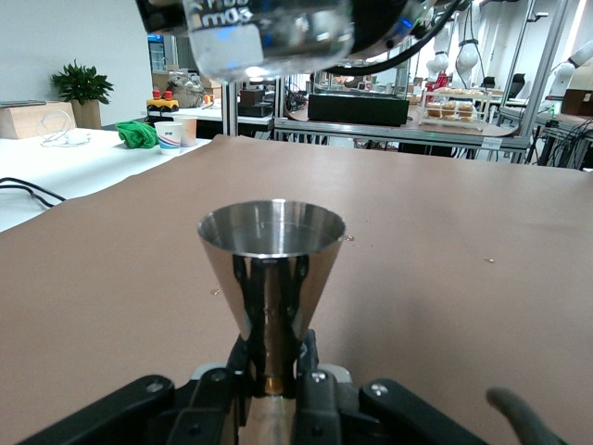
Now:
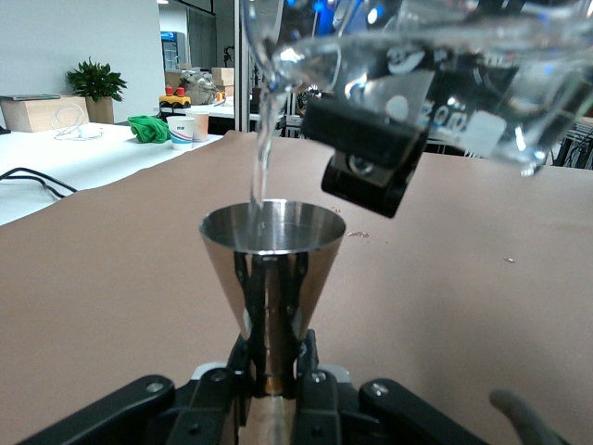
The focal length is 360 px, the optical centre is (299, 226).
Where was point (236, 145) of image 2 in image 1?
[225, 149]
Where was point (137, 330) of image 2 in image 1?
[129, 338]
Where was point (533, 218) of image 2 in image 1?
[513, 218]
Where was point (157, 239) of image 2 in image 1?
[147, 247]
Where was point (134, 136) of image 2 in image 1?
[122, 142]
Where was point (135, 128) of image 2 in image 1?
[123, 134]
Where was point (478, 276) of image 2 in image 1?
[459, 277]
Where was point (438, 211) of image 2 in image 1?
[423, 213]
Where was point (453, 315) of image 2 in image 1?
[434, 316]
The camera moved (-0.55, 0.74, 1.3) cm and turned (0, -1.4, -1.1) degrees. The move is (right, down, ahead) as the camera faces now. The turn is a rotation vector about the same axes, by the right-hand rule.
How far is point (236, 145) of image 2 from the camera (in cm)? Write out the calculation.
In image 1: (225, 149)
Lens distortion: small
With the camera's turn undone = (225, 149) rotated by (0, 1.4, 1.1) degrees = (236, 148)
Parallax in y = 148 - 145 = 3 px, too small to triangulate
Depth ≈ 106.2 cm
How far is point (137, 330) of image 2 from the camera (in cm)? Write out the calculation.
In image 1: (129, 338)
Lens distortion: small
With the camera's turn undone = (129, 338) rotated by (0, 1.4, 1.1) degrees = (138, 334)
Parallax in y = 334 - 330 = 4 px, too small to triangulate
Depth ≈ 31.2 cm
